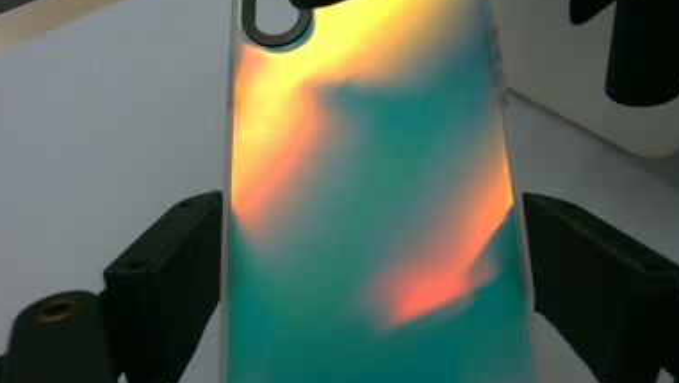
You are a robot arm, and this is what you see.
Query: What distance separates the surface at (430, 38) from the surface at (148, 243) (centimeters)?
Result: Close to 7.4cm.
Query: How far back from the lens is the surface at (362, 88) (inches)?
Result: I'd say 3.4in.
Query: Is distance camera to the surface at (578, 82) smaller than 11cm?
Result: no
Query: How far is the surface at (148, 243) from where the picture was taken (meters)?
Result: The camera is 0.073m from the surface at (148, 243).
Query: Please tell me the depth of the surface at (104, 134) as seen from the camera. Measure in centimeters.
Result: Roughly 24.2cm.
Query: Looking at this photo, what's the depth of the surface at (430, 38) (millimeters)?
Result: It's about 87mm away.
